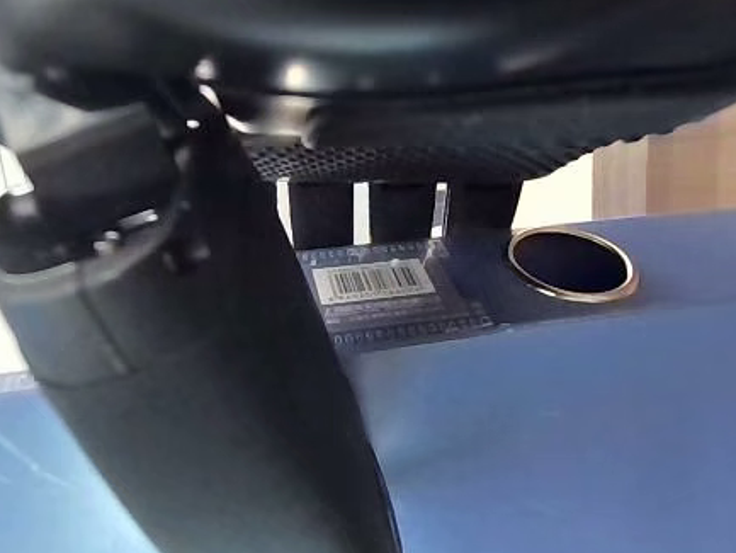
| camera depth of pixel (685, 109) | 6.4 centimeters |
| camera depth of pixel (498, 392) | 9.0 centimeters |
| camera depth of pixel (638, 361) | 9.1 centimeters |
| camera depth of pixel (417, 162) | 7.4 centimeters |
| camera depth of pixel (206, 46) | 5.1 centimeters |
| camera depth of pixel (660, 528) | 11.5 centimeters |
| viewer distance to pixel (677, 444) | 10.3 centimeters |
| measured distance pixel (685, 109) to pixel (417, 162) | 3.2 centimeters |
